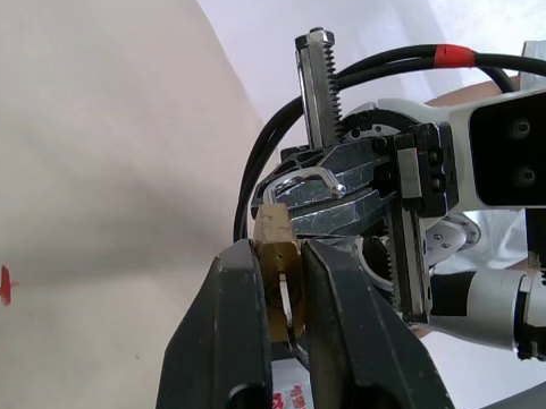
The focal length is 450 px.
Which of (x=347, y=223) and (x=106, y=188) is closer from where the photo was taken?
(x=347, y=223)

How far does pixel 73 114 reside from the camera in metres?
0.247

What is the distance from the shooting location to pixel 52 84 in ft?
0.787

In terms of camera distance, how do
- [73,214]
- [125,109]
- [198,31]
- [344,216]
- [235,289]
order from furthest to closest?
[198,31]
[125,109]
[73,214]
[344,216]
[235,289]

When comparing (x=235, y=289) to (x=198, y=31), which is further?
(x=198, y=31)

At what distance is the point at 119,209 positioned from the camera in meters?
0.252

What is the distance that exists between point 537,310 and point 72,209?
31.7 centimetres

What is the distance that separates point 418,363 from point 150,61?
372mm

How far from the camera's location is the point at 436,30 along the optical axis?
0.768 m

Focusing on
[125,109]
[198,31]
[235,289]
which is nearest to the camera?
[235,289]

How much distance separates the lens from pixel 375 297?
0.244 ft

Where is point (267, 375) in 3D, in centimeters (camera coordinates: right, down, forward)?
(-0.1, 2.3, 6.0)

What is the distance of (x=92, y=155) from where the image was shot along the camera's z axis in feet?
0.815

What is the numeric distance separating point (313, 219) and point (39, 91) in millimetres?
173

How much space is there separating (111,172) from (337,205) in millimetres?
163

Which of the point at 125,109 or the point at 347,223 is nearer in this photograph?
the point at 347,223

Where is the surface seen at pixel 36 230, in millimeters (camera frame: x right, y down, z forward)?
(-102, 11, 186)

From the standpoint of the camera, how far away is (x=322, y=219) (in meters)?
0.140

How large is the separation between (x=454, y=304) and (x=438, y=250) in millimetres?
127

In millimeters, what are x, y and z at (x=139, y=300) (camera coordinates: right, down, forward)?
(-70, 51, 230)

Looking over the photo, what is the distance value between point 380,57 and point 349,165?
6.1cm

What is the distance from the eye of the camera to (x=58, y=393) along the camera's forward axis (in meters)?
0.159

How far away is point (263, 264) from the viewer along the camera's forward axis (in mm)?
96
